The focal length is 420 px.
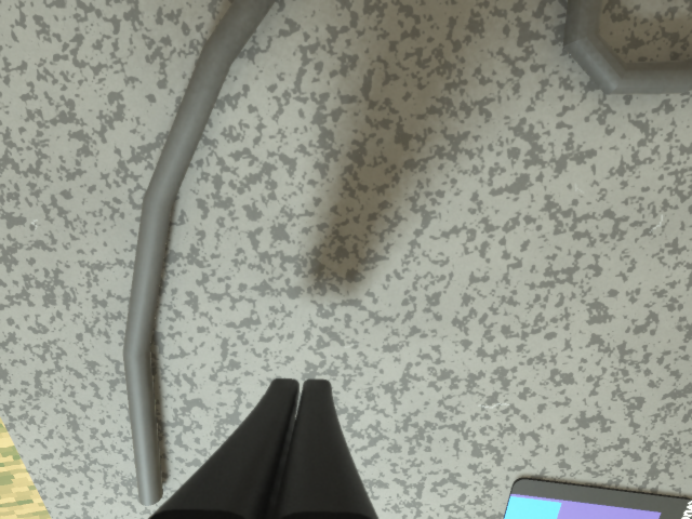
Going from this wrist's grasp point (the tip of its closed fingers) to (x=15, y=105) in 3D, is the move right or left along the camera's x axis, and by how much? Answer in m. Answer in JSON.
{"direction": "left", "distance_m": 0.069}

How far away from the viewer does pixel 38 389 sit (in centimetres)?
12.3

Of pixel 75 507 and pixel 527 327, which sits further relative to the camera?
pixel 75 507

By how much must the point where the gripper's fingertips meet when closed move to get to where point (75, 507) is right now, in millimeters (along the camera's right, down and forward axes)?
(-77, 49, 33)

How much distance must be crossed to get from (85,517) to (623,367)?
0.560 feet

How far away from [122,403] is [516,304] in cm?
11.6

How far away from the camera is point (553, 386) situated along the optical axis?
0.115 metres

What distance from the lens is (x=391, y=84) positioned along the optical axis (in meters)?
0.096

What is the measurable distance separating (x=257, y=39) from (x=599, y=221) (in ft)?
0.302

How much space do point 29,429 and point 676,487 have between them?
19.4 cm

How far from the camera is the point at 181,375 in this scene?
120mm

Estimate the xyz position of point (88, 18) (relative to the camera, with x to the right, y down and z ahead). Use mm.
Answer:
(-59, -55, 95)

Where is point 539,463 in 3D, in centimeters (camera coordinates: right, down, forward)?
(5.7, 6.0, 12.2)

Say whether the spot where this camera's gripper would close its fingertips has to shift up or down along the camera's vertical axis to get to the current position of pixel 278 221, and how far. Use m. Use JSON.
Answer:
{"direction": "up", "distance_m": 0.041}

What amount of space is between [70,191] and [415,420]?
111mm

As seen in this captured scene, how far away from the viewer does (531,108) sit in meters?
0.096

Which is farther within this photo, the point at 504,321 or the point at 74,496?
the point at 74,496

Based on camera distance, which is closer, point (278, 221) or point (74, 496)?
point (278, 221)

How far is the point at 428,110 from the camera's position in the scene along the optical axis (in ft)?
0.318

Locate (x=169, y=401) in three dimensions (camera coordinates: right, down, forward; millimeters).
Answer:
(-52, 42, 122)

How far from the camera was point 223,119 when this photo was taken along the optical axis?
0.327 feet

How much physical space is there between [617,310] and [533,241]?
0.030m

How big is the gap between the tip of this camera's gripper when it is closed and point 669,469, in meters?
0.110

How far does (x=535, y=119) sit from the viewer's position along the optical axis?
96mm

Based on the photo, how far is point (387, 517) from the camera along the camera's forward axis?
0.427 ft
